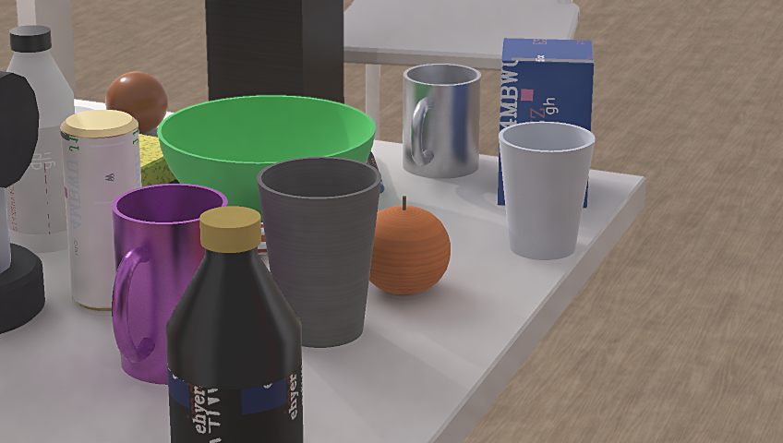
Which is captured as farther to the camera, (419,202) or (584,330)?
(584,330)

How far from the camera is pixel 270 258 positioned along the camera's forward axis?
45.26 inches

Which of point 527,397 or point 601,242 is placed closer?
point 601,242

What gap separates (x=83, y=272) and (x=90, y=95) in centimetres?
318.7

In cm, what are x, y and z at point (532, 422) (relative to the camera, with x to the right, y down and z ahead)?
(22.2, 31.6, 271.1)

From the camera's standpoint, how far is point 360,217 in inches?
44.21

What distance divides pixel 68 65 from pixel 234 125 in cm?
125.5

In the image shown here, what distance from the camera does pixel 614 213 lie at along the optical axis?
1394mm

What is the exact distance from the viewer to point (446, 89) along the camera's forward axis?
1439 mm

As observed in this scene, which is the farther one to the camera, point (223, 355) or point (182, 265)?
point (182, 265)

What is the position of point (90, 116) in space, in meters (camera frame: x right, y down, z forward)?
(-0.207, -0.072, 1.188)

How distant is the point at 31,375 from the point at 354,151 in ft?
1.11

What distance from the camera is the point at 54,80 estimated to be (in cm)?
127.7

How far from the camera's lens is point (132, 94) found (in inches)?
60.71

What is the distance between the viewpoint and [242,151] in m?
1.46

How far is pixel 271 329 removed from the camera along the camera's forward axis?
847 millimetres

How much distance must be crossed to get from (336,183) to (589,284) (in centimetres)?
208.5
